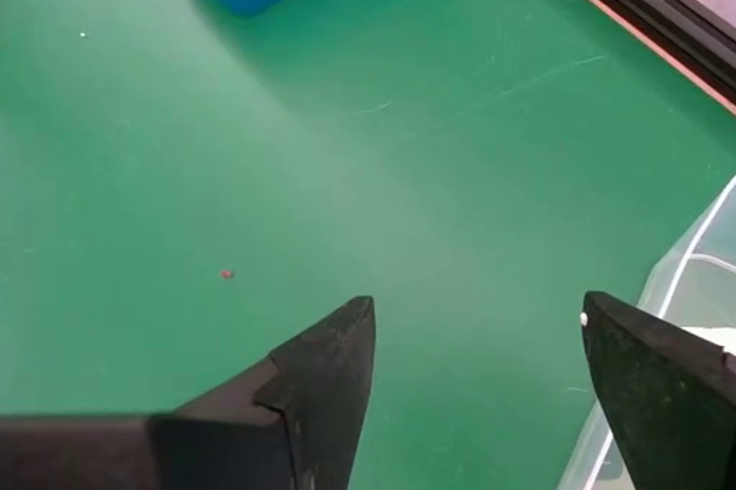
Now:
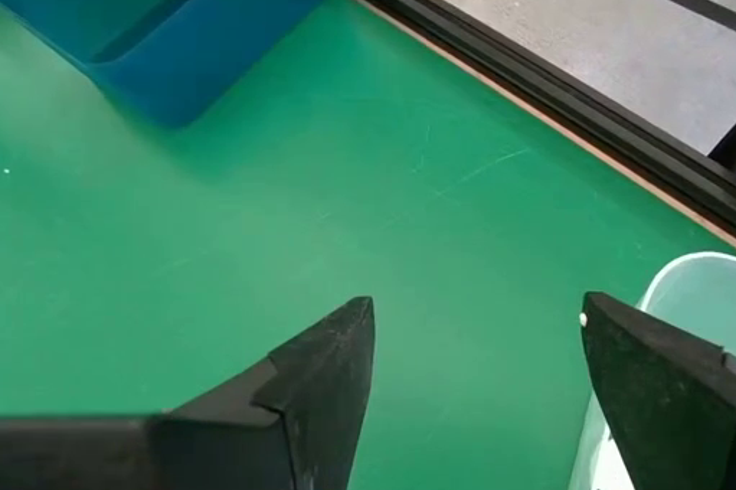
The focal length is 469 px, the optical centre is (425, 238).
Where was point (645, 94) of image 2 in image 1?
hidden
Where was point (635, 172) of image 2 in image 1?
[718, 89]
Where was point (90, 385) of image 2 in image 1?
[158, 242]
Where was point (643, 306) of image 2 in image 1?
[715, 201]
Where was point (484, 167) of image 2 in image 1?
[555, 71]
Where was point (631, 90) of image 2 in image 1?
hidden
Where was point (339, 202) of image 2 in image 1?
[402, 93]
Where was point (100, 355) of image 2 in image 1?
[167, 216]
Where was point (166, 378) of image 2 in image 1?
[227, 243]
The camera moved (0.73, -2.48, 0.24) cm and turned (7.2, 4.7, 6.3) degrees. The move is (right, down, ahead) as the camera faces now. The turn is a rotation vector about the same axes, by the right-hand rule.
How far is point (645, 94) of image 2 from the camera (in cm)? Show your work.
Same point in image 1: hidden, so can't triangulate
Depth ~ 127.8 cm
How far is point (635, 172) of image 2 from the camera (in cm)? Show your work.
Same point in image 1: (718, 89)
Lens distortion: small
Corrected for the turn = (718, 89) rotated by (-7.2, -4.7, -6.3) degrees = (645, 130)
Disparity in y = 130 - 172 = -42 px
Pixels from centre = 130 - 238 = -108 px
Depth = (focal length * move down - pixels from centre * move ahead) / disparity = (469 * (-2.48) - (-108) * 0.24) / (-42) = (-1163.12 - (-25.92)) / (-42) = -1137.2 / (-42) = 27.1 cm
